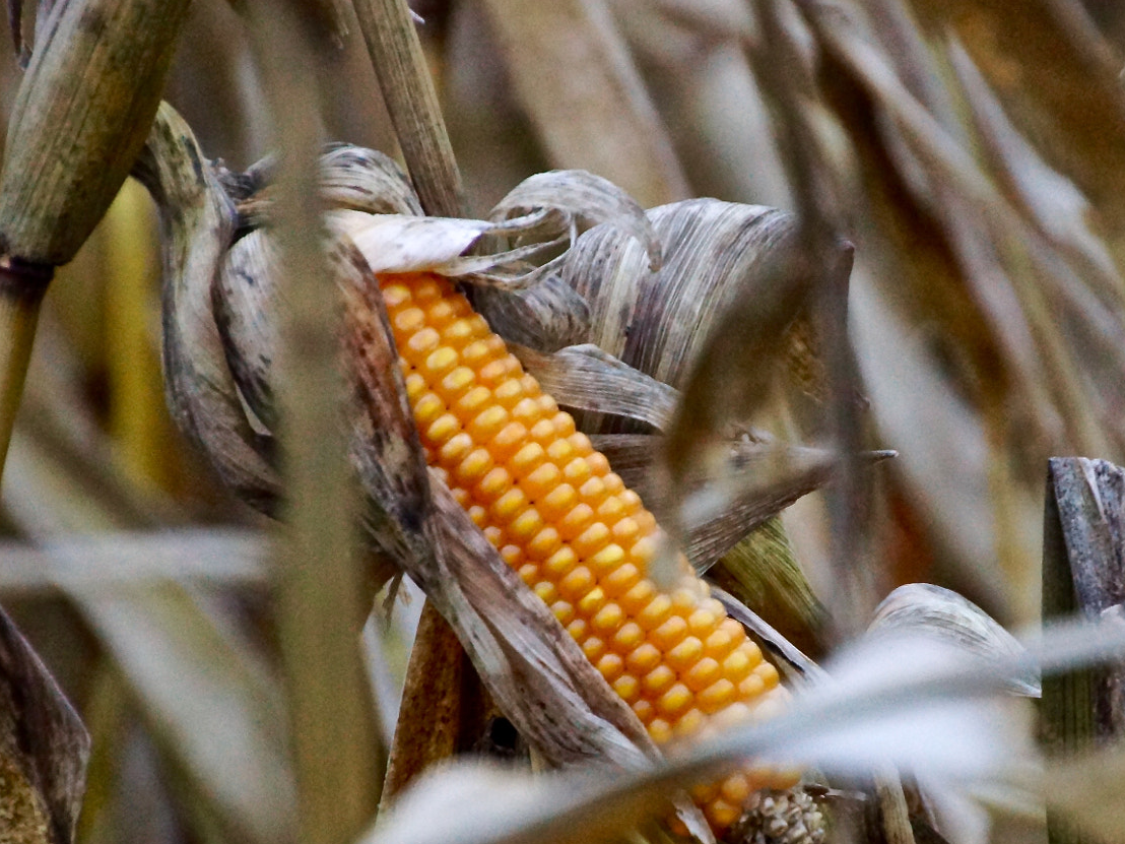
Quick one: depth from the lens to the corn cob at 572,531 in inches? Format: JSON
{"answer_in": 25.9}

